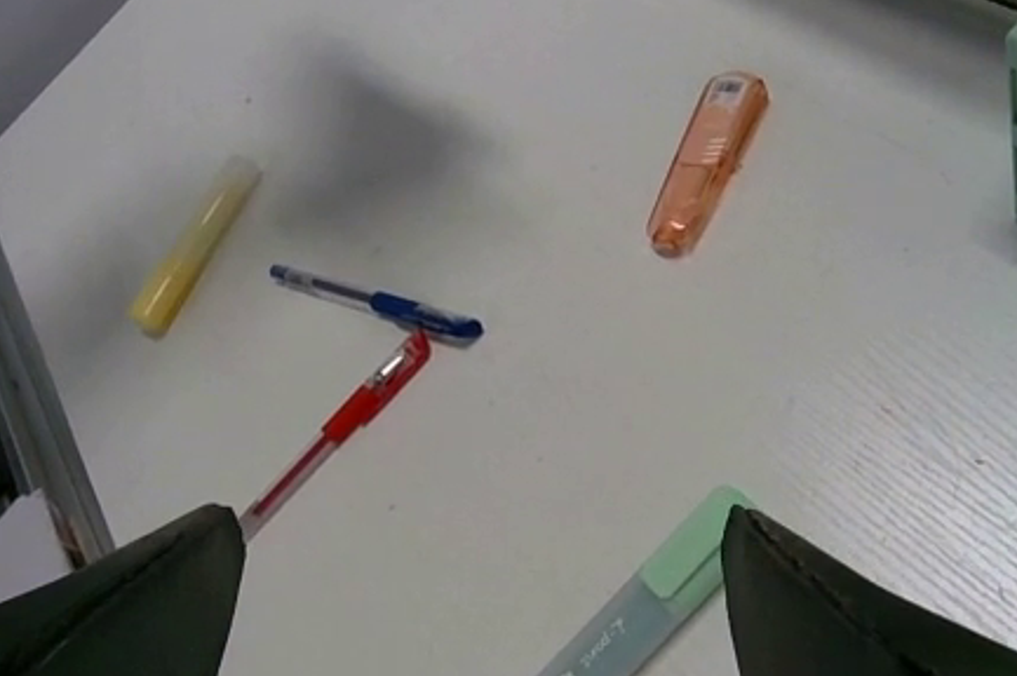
Depth to the orange highlighter at (x=736, y=97), please. Use millimeters. Digits only.
=> 386
How far should the jaws open to grab the orange highlighter at (x=736, y=97)? Use millimeters. Digits only.
=> 25
Give me the longest visible dimension of the orange highlighter at (x=736, y=97). Use millimeters. Digits only.
=> 87
What depth would a depth sensor at the camera report for the green highlighter at (x=677, y=576)? Use millimeters. Digits only.
=> 310
Judging from the image, how far is the orange highlighter at (x=736, y=97) from the green highlighter at (x=677, y=576)? Use millimeters. Digits only.
=> 207
